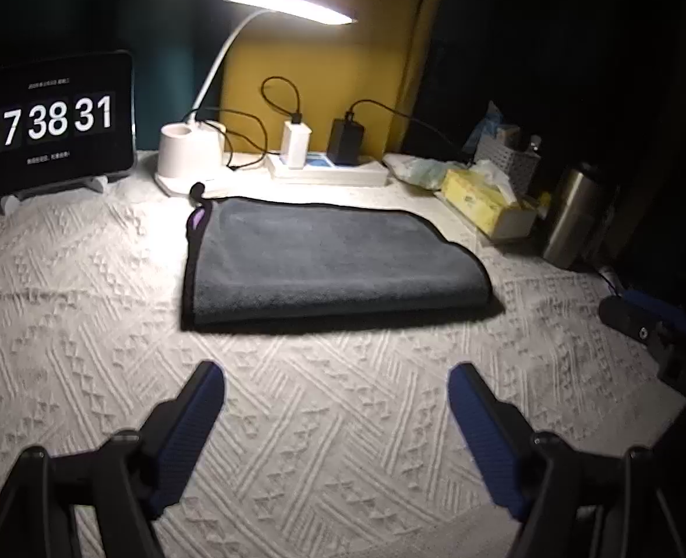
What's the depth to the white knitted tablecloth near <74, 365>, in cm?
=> Around 19.7 centimeters.
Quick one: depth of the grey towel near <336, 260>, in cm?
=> Looks like 36.1 centimeters.
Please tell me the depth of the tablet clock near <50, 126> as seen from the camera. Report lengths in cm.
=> It's about 31.4 centimeters away.
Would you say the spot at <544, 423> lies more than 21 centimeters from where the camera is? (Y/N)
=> Y
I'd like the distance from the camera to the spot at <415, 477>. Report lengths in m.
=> Roughly 0.206 meters from the viewpoint.
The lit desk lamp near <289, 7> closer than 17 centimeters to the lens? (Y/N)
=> N
